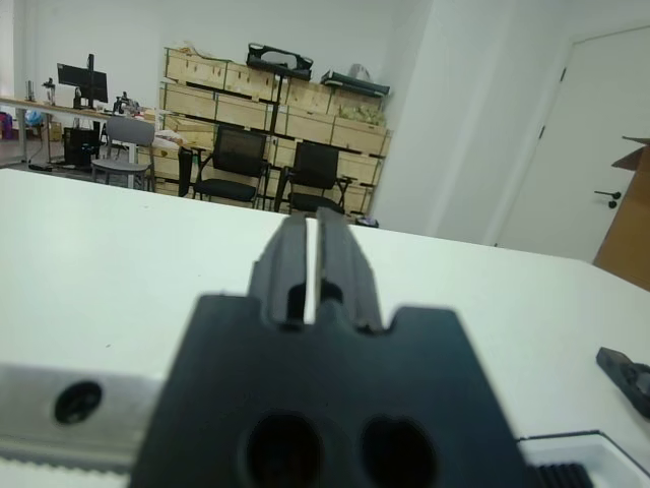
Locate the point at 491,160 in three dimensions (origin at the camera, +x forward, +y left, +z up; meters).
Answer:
(2.552, -1.546, 0.734)

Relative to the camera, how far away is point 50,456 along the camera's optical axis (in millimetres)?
48

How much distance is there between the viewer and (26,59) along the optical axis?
3.30 metres

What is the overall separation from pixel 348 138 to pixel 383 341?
9.725 feet

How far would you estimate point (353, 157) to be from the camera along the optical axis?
9.387 ft

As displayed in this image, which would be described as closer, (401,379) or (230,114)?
(401,379)

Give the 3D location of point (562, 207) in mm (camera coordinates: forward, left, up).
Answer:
(2132, -1813, 274)

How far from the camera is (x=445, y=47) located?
2360 millimetres

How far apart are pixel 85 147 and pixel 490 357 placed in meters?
4.04

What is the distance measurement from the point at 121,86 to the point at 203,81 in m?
1.24

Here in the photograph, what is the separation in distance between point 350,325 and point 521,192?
3.02 metres

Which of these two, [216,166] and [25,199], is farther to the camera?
[216,166]

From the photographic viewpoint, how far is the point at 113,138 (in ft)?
7.36

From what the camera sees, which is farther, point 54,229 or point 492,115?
point 492,115

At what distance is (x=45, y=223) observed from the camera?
388 mm

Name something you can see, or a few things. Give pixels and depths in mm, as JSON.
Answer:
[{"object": "box", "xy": [570, 464], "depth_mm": 180}]

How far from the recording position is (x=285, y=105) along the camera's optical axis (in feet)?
9.44

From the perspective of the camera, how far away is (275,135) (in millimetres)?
2905
